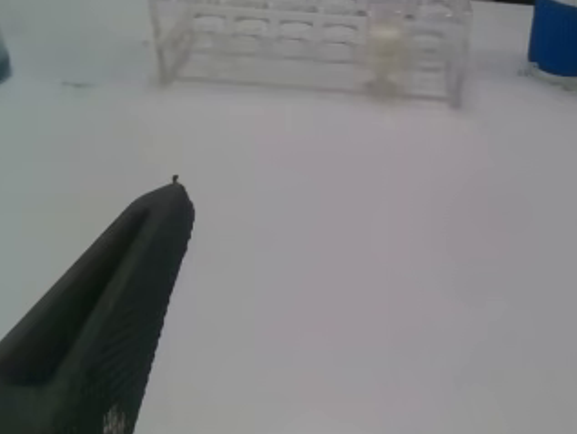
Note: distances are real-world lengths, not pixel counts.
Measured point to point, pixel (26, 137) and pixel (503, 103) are 35.3cm apart.
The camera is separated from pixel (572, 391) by 25.6cm.
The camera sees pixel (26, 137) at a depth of 42.8cm.
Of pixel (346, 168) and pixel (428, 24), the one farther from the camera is pixel (428, 24).
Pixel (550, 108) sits 45.5cm from the camera.
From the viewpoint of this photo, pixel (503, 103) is 46.3cm away.
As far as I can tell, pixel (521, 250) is 33.0cm from the camera.
